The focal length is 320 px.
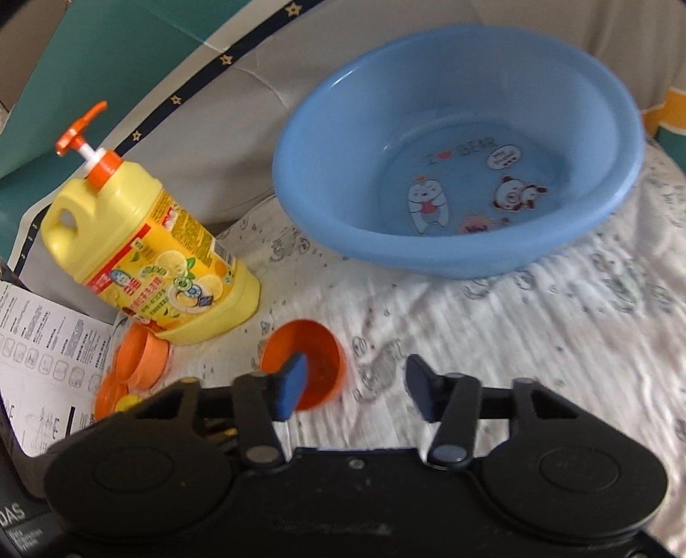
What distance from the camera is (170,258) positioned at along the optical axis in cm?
23.5

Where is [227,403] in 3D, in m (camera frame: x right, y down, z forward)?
(-0.038, 0.035, 0.085)

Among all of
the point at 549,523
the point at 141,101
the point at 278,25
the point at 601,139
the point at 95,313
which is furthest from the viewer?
the point at 95,313

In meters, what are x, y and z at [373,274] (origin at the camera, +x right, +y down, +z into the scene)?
(0.014, -0.008, 0.262)

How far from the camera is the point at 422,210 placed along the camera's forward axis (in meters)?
0.271

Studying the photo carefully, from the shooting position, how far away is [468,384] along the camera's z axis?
0.283 feet

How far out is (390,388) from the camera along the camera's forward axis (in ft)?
0.685

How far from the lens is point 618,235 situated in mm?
176

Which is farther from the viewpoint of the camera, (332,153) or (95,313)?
(95,313)

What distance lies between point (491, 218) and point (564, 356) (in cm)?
12.4

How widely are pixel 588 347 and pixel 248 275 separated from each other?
305 millimetres

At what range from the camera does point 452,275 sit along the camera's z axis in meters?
0.216

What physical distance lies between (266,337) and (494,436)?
8.23 inches

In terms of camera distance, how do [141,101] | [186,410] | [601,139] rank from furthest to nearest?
[141,101]
[601,139]
[186,410]

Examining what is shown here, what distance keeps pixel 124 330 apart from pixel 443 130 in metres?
0.572

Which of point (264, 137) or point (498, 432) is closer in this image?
point (498, 432)

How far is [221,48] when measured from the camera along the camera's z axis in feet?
0.779

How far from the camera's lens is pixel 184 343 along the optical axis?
32.5cm

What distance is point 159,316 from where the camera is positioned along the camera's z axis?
0.283 meters

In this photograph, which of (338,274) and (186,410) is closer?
(186,410)

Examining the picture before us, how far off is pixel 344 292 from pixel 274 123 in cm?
21.0

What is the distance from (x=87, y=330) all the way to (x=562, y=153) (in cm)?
84.7

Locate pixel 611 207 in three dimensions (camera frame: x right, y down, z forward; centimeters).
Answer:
(11.9, -3.5, 11.0)
